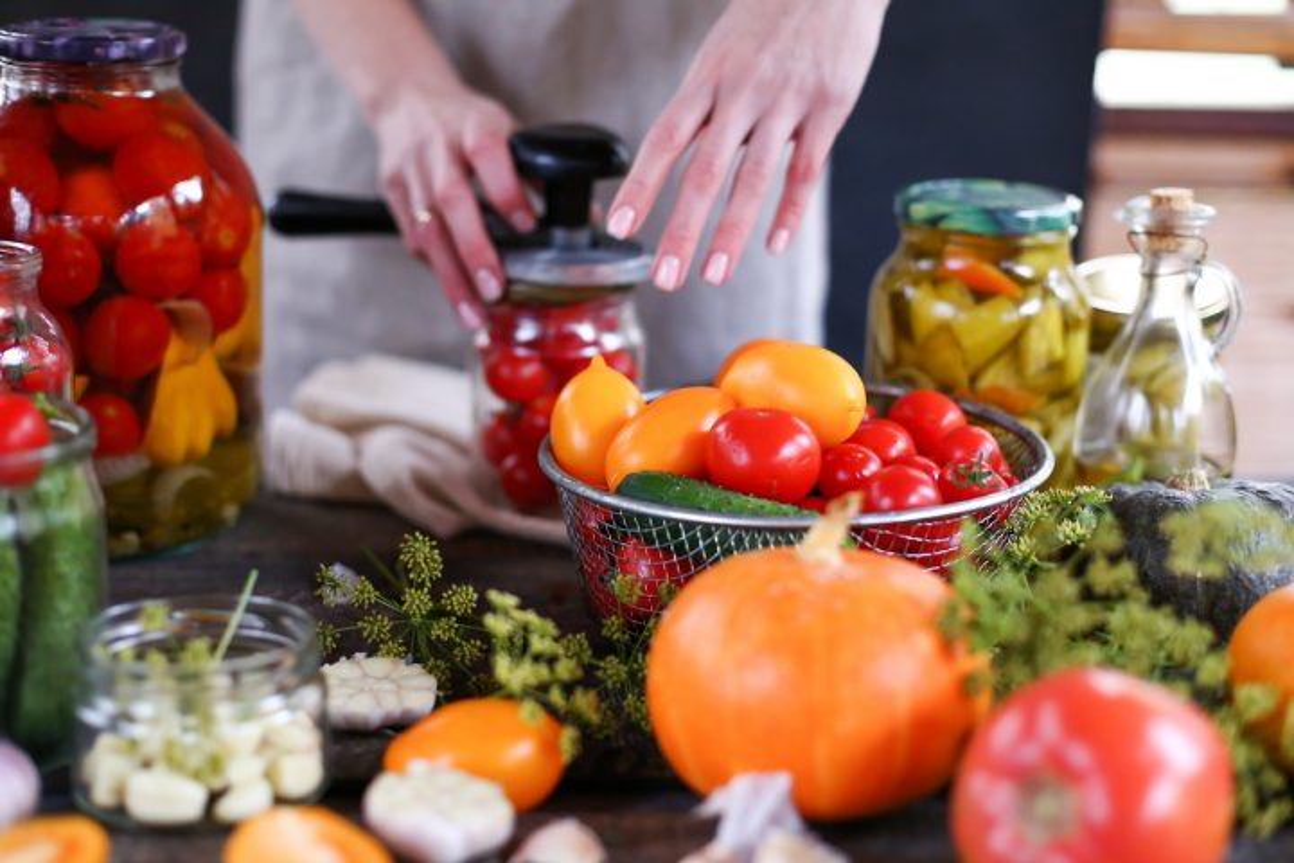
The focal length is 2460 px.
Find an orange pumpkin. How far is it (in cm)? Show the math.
Location: (813, 676)
Endpoints: (651, 651), (985, 702)
Size in pixels = sqrt((985 - 651)^2 + (702 - 651)^2) = 338 px
Actual size: about 12.9 cm
Depth = focal length * actual size / size in pixels = 2460 * 12.9 / 338 = 93.9 cm
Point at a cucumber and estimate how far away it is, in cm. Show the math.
Location: (56, 604)
Endpoints: (38, 756), (70, 464)
Size in pixels = sqrt((70 - 38)^2 + (756 - 464)^2) = 294 px
Actual size: about 11.8 cm
Depth = focal length * actual size / size in pixels = 2460 * 11.8 / 294 = 98.7 cm
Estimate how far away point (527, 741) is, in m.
0.99
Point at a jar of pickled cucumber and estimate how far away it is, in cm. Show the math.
Location: (985, 302)
Endpoints: (931, 180), (1064, 482)
Size in pixels = sqrt((1064 - 931)^2 + (482 - 180)^2) = 330 px
Actual size: about 17.0 cm
Depth = focal length * actual size / size in pixels = 2460 * 17.0 / 330 = 126.7 cm
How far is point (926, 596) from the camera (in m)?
0.96
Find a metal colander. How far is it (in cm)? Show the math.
Location: (723, 534)
Endpoints: (576, 556), (1050, 473)
Size in pixels = sqrt((1050 - 576)^2 + (556 - 473)^2) = 481 px
Actual size: about 21.3 cm
Depth = focal length * actual size / size in pixels = 2460 * 21.3 / 481 = 108.9 cm
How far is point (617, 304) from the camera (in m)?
1.34
